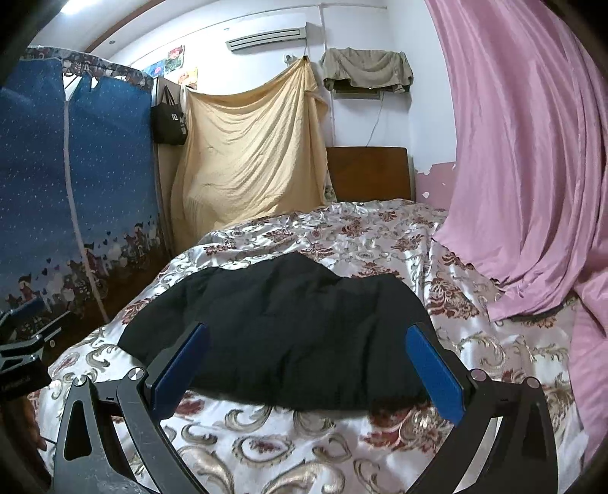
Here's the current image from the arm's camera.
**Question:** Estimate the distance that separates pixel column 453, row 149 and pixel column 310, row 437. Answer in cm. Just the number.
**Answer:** 158.0

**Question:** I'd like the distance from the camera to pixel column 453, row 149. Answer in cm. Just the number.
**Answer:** 113.6

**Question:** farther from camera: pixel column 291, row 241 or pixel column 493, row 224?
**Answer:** pixel column 291, row 241

